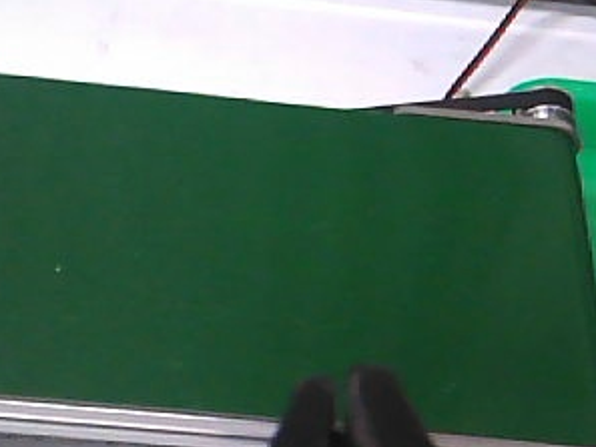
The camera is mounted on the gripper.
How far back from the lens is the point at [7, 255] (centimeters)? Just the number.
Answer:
35.0
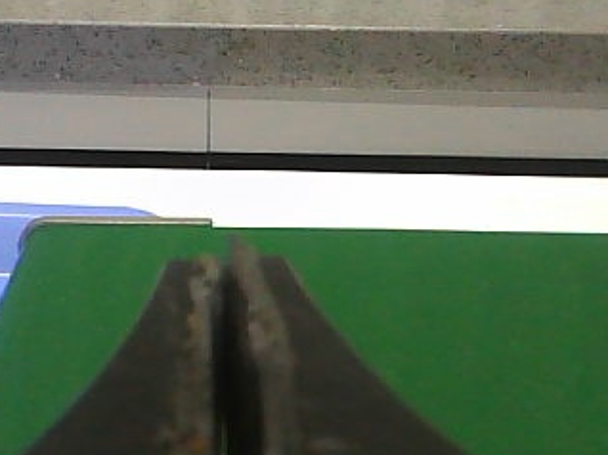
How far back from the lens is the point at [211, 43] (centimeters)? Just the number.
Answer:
53.8
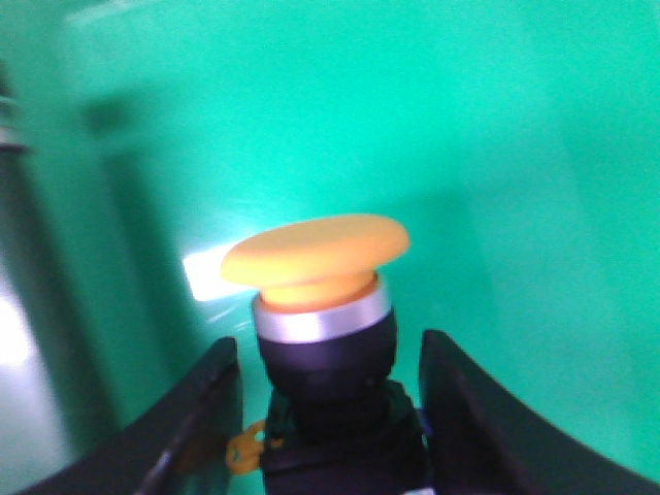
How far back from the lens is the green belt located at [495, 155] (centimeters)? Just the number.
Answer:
19.2
